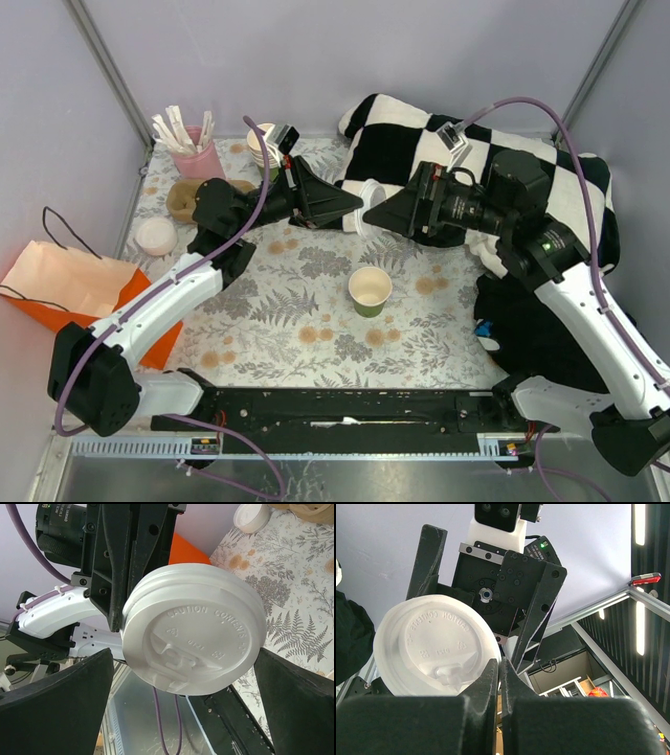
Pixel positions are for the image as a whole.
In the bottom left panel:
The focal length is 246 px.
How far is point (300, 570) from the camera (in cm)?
53.9
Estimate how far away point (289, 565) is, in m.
0.567
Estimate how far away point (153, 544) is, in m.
0.174
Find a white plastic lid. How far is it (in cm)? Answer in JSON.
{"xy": [194, 630], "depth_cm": 12.6}
